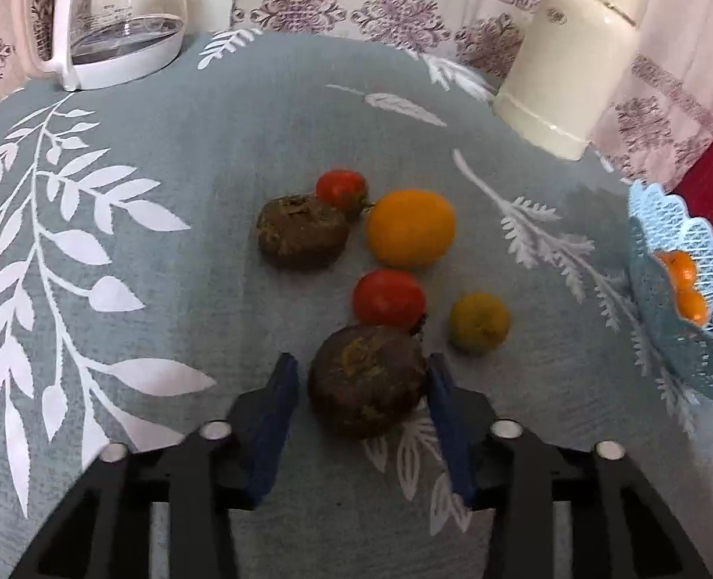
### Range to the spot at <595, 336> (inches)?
6.8 in.

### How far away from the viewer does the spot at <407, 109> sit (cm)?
28.3 cm or so.

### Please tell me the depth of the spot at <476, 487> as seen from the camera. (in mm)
Close to 66 mm.

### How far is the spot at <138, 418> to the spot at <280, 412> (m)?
About 0.058 m, straight-line.

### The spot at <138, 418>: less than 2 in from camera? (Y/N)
N

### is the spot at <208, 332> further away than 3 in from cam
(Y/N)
Y

